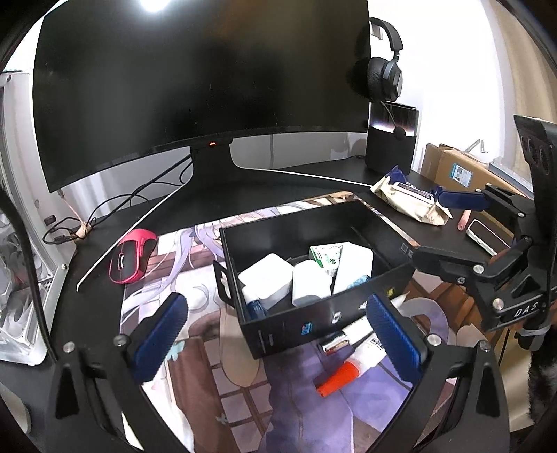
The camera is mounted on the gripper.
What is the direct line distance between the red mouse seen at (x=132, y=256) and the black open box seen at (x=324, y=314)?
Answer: About 10.0 inches.
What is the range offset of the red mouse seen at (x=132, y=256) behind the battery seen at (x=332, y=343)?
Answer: That's about 2.9 inches.
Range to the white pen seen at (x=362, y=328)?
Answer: Depth: 7.0 inches.
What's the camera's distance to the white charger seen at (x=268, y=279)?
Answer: I'd estimate 8.8 inches.
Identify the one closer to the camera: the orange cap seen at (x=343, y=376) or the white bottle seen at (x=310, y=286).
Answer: That's the orange cap.
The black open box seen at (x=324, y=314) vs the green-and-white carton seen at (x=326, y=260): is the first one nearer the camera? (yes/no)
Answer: yes
